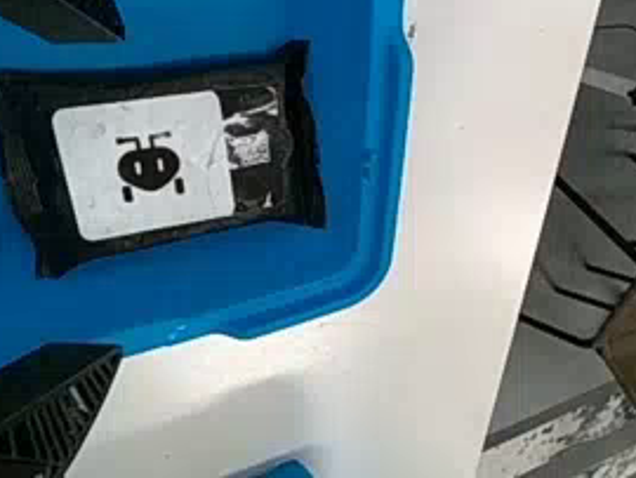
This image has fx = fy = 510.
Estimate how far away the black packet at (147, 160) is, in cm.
21.9
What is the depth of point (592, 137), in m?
1.57
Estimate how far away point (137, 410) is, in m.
0.33
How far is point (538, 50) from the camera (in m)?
0.32
